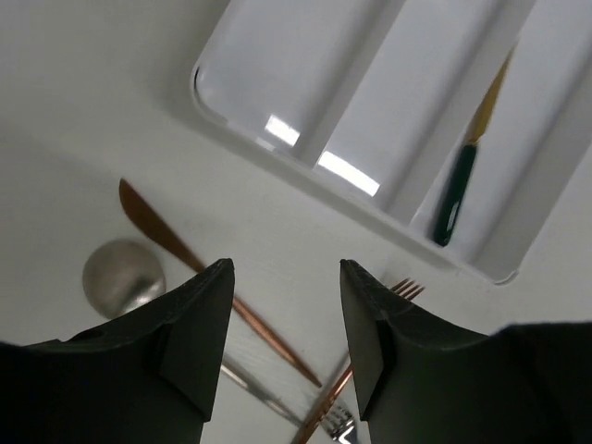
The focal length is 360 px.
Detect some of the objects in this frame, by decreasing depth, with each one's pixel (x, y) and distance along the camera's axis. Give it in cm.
1. silver fork: [339, 423]; 30.7 cm
2. copper knife: [309, 427]; 29.8 cm
3. knife with green handle: [449, 212]; 27.8 cm
4. white cutlery tray: [364, 107]; 24.9 cm
5. silver spoon: [120, 277]; 22.4 cm
6. copper knife: [136, 208]; 22.4 cm

